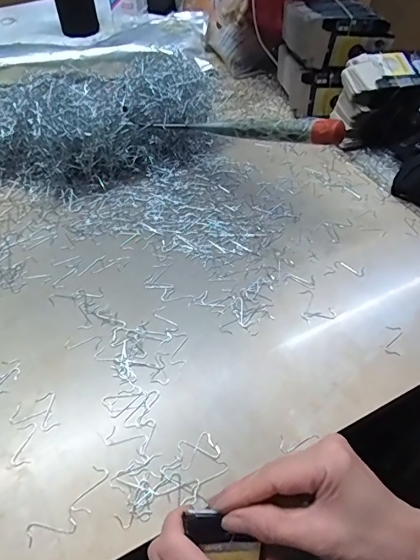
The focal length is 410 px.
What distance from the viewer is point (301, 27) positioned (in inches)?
23.95

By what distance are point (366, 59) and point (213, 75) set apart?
0.286 meters

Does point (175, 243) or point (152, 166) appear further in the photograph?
point (152, 166)

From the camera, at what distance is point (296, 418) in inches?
14.51

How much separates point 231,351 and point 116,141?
32.7 centimetres

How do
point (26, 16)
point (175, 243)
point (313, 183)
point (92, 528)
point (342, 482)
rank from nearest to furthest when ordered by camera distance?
point (342, 482), point (92, 528), point (175, 243), point (313, 183), point (26, 16)

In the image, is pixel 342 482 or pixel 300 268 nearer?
pixel 342 482

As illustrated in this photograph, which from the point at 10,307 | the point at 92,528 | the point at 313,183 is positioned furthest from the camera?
the point at 313,183

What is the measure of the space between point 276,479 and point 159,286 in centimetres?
26.0

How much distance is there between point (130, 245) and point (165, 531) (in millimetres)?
322

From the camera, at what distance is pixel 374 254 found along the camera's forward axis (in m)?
0.496

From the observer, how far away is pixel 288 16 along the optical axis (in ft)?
2.136

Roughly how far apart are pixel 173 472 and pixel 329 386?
0.524 ft

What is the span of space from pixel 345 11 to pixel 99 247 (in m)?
0.500

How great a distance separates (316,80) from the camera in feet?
2.149

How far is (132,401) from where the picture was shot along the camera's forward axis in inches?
14.91

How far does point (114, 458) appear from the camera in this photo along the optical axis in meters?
0.346

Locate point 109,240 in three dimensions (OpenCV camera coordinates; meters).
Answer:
(-0.124, -0.049, 0.514)

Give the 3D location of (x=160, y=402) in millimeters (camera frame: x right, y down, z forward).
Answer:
(-45, 112, 378)

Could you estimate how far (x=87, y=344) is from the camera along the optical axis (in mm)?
417

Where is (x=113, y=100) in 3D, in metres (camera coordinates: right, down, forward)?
(-0.125, -0.233, 0.539)

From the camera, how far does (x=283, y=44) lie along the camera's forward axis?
710mm

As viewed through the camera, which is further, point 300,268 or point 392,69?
point 392,69
